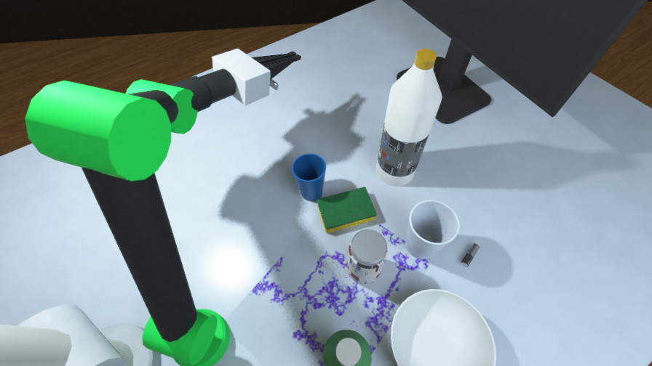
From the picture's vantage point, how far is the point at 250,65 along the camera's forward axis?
1.932 feet

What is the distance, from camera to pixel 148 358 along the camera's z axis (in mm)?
538

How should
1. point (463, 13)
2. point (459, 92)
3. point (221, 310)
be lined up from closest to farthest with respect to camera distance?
point (221, 310) < point (463, 13) < point (459, 92)

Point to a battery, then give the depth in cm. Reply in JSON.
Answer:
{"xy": [470, 255], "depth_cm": 63.9}

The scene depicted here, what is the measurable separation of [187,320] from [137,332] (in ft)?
0.592

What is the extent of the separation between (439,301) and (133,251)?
0.489 meters

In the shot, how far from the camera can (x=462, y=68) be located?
2.707ft

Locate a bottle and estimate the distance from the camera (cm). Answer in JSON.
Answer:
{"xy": [408, 120], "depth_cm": 56.5}

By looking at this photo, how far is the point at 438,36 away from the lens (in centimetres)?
102.9

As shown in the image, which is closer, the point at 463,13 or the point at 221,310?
the point at 221,310

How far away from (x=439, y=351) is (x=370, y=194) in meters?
0.326

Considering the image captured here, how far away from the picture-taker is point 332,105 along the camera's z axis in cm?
88.1

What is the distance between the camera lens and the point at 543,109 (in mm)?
660

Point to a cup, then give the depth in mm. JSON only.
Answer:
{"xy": [309, 171], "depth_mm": 716}

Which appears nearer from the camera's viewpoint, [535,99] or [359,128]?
[535,99]

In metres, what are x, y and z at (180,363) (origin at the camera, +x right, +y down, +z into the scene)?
(-0.235, 0.292, 0.533)

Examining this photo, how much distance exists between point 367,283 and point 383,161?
251 millimetres

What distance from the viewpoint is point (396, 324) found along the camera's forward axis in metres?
0.559

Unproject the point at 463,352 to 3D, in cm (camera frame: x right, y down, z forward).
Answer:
(23.2, 28.7, 55.8)

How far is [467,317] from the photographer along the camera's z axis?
1.869ft
